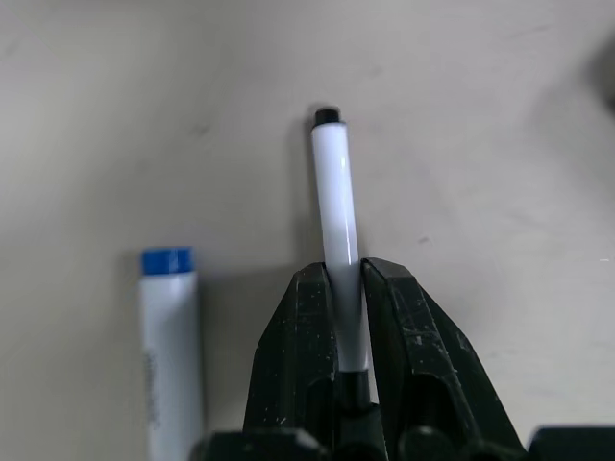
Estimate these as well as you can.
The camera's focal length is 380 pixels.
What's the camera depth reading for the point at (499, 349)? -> 4.2 in
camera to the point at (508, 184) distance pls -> 4.2 in
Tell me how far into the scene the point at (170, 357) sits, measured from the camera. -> 3.9 in
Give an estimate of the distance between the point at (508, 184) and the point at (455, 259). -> 1.0 in
